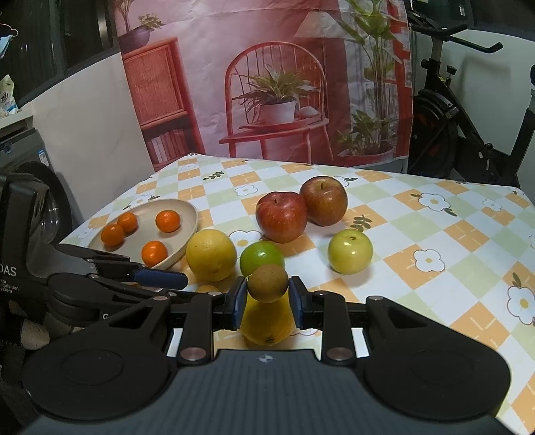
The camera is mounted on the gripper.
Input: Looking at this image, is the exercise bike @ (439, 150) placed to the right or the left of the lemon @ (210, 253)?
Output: right
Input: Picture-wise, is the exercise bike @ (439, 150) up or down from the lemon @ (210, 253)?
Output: up
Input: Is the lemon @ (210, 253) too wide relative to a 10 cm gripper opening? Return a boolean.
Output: false
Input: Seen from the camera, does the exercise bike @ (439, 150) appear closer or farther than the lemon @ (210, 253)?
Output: farther
